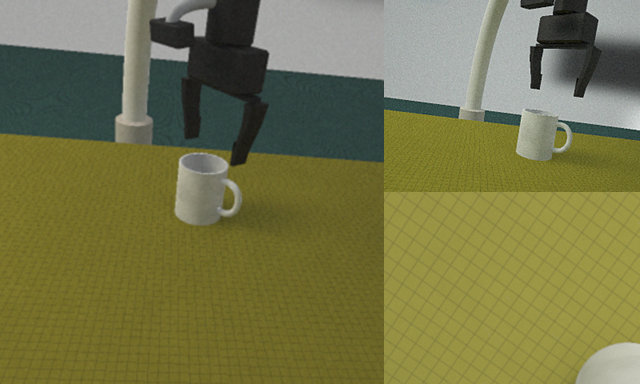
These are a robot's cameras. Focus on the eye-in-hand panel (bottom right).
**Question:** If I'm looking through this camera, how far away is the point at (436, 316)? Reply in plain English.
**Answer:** Maybe 0.283 m.

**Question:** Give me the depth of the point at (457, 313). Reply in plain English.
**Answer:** I'd estimate 0.280 m.

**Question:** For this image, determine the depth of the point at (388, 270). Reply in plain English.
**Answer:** Close to 0.285 m.

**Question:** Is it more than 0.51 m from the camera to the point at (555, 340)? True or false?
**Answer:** False

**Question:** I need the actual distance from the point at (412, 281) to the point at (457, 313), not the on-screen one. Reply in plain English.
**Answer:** 0.038 m or so.

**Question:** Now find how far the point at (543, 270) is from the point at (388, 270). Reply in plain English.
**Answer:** The distance is about 0.107 m.

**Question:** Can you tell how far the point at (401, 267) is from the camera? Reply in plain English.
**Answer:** The point at (401, 267) sits about 0.284 m away.

